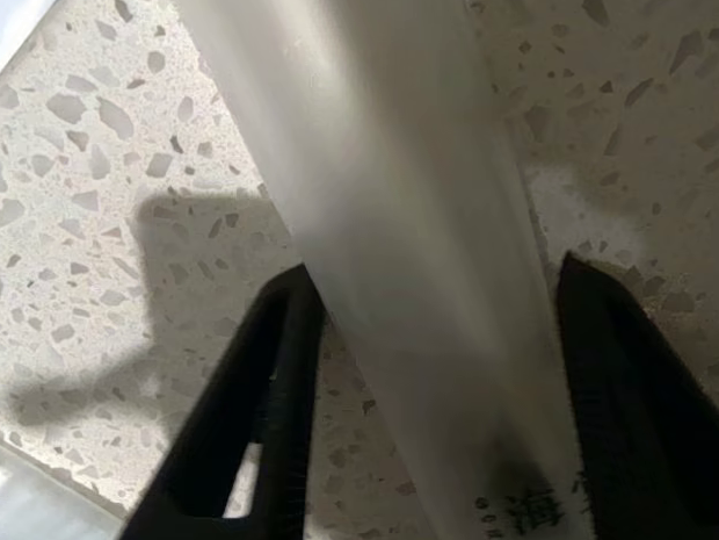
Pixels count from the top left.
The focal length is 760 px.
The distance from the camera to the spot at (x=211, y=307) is 0.128 metres.
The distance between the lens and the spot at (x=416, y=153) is 0.103 metres.
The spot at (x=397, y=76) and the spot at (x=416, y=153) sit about 0.010 metres from each other.
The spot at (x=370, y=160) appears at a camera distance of 0.104 metres.
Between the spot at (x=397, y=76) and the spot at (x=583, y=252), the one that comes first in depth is the spot at (x=397, y=76).
